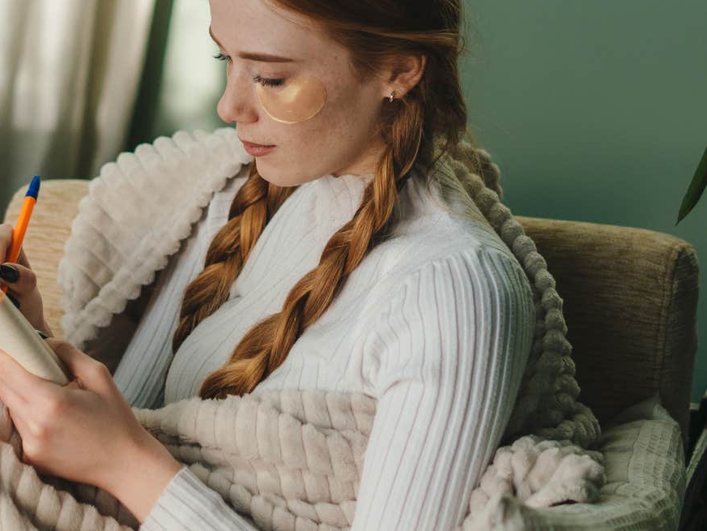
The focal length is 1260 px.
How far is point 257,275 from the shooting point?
1.31 metres

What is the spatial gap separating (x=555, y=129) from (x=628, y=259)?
100 cm

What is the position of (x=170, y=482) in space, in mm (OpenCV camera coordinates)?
(-151, 179, 1033)

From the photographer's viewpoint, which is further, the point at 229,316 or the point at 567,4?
the point at 567,4

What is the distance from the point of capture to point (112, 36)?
6.60 ft

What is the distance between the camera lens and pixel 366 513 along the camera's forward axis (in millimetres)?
994

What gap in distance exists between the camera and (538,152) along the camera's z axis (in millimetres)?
2263

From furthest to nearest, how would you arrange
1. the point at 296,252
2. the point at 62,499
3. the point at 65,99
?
the point at 65,99 > the point at 296,252 > the point at 62,499

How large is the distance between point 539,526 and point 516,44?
147cm

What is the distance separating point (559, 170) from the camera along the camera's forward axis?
89.5 inches

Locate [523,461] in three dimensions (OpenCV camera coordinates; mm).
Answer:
(136, 157, 1005)

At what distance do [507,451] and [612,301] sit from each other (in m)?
0.32

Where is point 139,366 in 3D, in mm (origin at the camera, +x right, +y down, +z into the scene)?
(-229, 109, 1347)

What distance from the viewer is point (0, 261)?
1.19 metres

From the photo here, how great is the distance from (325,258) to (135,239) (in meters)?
0.31

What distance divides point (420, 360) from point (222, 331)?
0.32 m

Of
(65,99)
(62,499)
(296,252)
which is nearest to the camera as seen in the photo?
(62,499)

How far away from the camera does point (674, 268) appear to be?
1.26m

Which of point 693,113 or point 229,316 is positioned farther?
point 693,113

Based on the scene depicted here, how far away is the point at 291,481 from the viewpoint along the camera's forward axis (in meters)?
1.07

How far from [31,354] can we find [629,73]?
148 centimetres

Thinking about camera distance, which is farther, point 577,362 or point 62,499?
point 577,362

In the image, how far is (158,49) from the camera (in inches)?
84.7
